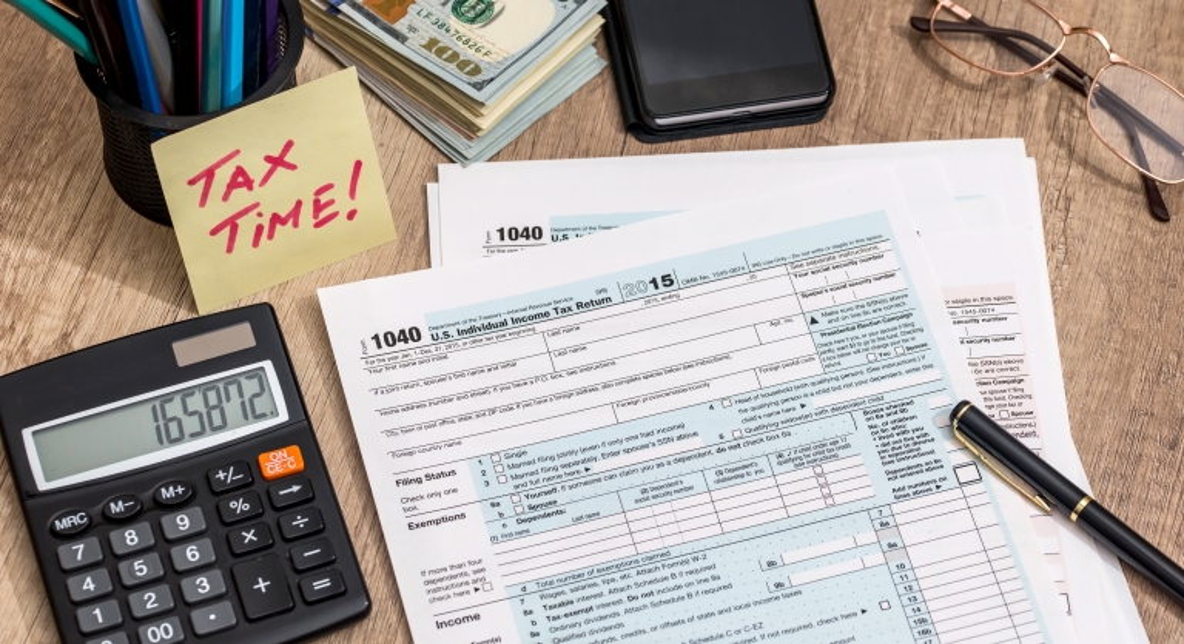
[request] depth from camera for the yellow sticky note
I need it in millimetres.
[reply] 554 mm
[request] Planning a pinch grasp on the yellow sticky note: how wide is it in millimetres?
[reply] 78 mm
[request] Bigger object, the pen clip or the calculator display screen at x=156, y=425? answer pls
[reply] the calculator display screen
